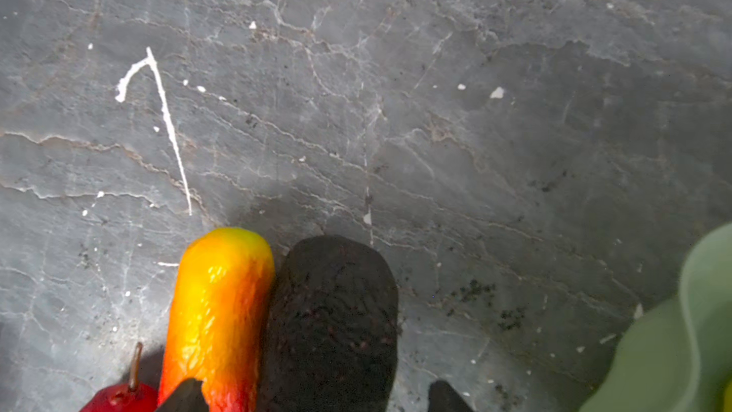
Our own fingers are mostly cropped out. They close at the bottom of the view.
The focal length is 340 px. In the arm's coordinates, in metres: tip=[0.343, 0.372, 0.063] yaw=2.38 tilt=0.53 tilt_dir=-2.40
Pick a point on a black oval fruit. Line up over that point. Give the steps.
Black oval fruit: at (329, 360)
Where the gripper would land: (327, 387)
Error right in the image ≈ 0.001 m
Error up in the image ≈ 0.006 m
Image right, in the arm's axes = (cos(yaw), sin(yaw)) = (cos(2.38), sin(2.38)) = (-0.724, 0.690)
Image up, in the arm's axes = (-sin(yaw), cos(yaw)) = (-0.690, -0.724)
Move = error right × image right + error up × image up = 0.001 × (-0.724, 0.690) + 0.006 × (-0.690, -0.724) = (-0.005, -0.004) m
Target = tip + move = (0.343, 0.372) + (-0.005, -0.004) = (0.338, 0.368) m
Length of the move = √((-0.005)² + (-0.004)²) = 0.006 m
Lined up before moving (within 0.02 m)? 0.006 < 0.02, so yes
